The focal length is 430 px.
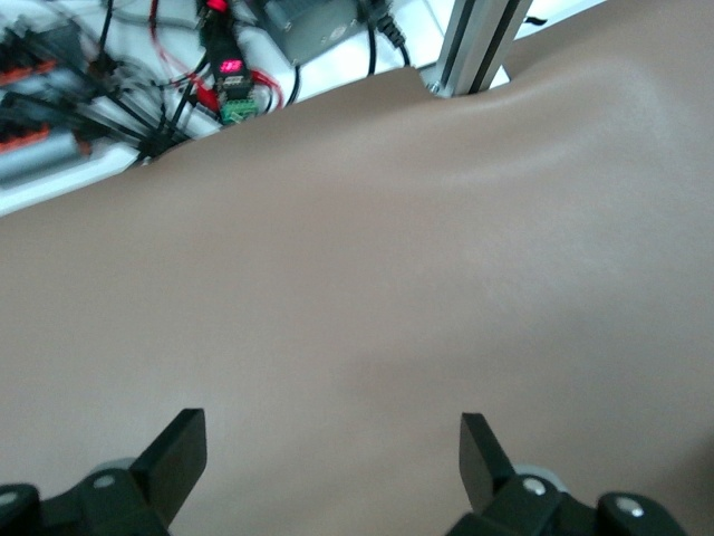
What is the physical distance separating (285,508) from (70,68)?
16.48 inches

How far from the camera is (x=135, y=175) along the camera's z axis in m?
0.381

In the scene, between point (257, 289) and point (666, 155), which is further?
point (666, 155)

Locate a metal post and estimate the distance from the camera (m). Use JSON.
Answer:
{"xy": [473, 46], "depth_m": 0.330}

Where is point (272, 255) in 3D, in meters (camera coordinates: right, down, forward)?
(-0.075, -0.015, 0.370)

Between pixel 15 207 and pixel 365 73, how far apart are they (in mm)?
345

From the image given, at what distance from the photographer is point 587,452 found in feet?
1.128

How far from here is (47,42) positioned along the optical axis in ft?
1.288

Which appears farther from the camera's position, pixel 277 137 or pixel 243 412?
pixel 277 137

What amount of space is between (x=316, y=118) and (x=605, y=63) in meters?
0.283

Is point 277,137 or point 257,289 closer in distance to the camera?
point 257,289

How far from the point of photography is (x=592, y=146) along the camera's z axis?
395 mm

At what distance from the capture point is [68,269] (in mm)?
364

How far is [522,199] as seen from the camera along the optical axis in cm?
38.3

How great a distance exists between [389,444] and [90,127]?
37.7 centimetres

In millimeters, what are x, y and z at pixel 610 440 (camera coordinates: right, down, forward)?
(202, 135, 346)

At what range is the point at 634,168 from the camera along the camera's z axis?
392 mm

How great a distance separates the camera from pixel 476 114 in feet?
1.295
